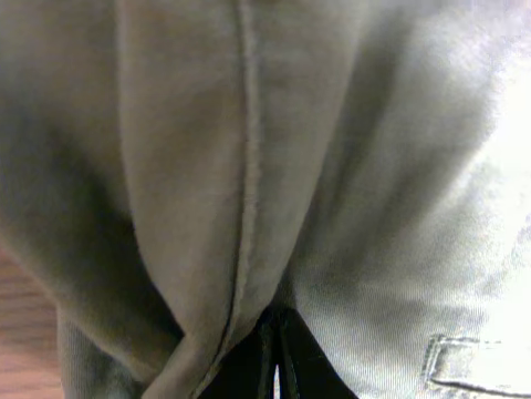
forward reach from the fingertips to the fabric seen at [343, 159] (inches) = 1
lateral correction for the fabric = right
